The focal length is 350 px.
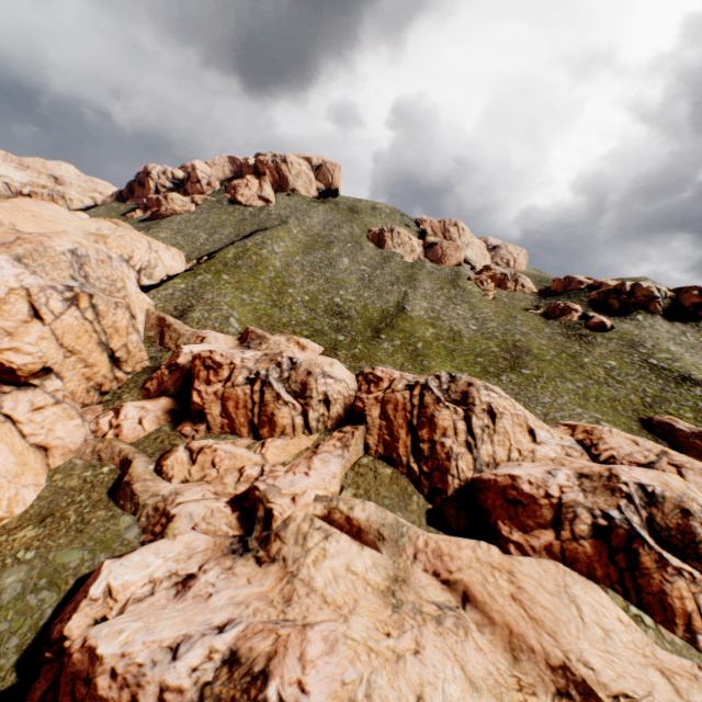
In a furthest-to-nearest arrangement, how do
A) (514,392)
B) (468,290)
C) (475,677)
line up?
(468,290), (514,392), (475,677)

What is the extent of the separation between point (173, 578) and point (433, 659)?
14565mm

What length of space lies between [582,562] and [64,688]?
27.7m

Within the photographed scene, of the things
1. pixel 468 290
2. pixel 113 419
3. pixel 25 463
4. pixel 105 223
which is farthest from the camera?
pixel 468 290

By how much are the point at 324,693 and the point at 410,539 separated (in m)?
13.1

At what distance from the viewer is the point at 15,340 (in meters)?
28.8

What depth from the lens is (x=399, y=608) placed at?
60.7 ft

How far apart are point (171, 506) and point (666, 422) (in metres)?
49.7

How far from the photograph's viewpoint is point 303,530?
75.0 feet

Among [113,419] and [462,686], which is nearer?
[462,686]

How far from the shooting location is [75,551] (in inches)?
898

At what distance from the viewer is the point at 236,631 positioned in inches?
611

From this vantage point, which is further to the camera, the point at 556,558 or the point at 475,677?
the point at 556,558

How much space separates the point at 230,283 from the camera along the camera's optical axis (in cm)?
6044

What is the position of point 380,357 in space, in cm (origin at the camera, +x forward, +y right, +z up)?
(5009, 415, -86)

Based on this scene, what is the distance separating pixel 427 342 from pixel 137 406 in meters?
38.9

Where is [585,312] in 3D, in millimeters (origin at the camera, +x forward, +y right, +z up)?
(66375, 44285, 7363)

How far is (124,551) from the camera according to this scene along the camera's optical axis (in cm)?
2298

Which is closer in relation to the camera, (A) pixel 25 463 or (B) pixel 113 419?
(A) pixel 25 463

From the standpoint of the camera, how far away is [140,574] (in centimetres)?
2005

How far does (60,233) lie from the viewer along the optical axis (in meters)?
37.5

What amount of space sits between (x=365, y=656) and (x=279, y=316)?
4981cm

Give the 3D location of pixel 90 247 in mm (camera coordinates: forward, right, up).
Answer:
(37594, -27902, 11102)
